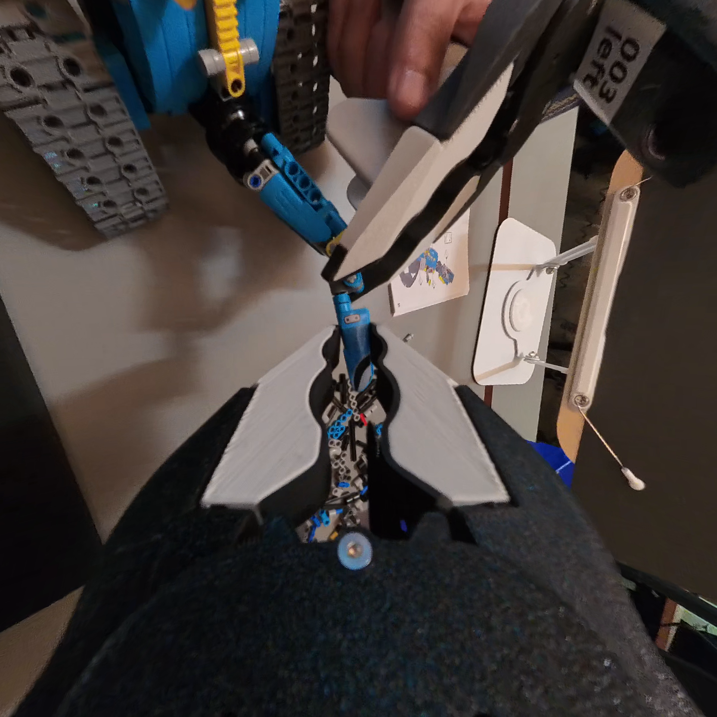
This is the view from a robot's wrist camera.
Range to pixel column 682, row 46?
~113 millimetres
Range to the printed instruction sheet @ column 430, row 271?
~334 millimetres
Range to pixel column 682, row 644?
~1091 millimetres
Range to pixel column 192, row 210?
~202 millimetres
